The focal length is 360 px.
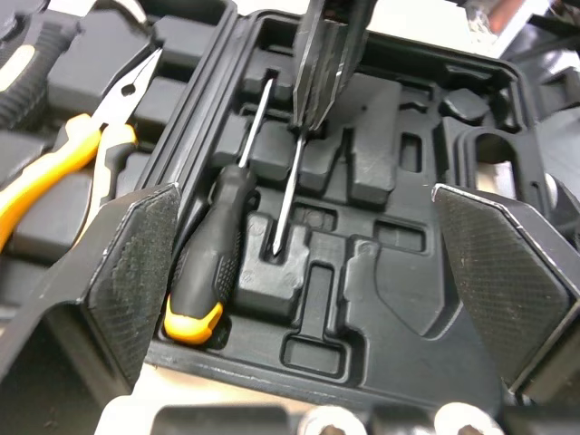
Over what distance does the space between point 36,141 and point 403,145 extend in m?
0.202

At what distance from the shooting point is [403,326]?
0.152 meters

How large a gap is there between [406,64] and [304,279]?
17.7 centimetres

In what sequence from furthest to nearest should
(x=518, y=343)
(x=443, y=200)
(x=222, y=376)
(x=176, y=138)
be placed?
(x=176, y=138) > (x=222, y=376) > (x=443, y=200) > (x=518, y=343)

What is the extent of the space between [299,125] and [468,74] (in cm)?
13.3

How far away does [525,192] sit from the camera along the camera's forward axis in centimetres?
20.2

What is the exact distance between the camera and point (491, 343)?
0.247ft

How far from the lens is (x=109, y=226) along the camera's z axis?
2.64 inches

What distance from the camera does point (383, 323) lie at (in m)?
0.151

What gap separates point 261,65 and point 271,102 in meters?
0.027

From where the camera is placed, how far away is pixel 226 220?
6.52 inches

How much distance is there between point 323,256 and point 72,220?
11.5cm

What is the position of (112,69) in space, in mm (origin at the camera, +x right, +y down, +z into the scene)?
(-98, -81, 195)

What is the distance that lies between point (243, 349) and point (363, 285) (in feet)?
0.192

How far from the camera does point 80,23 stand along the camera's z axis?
8.26 inches

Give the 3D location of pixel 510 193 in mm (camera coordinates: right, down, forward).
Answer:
(135, -14, 216)

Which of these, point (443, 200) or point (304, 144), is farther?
point (304, 144)

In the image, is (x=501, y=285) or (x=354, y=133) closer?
(x=501, y=285)

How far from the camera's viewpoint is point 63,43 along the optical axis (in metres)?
0.205

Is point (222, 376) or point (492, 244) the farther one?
point (222, 376)

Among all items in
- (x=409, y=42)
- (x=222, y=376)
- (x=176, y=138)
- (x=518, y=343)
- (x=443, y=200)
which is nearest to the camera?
(x=518, y=343)

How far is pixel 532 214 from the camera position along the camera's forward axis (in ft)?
0.229

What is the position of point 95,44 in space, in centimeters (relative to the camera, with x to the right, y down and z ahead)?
(-11.1, -9.8, 20.2)
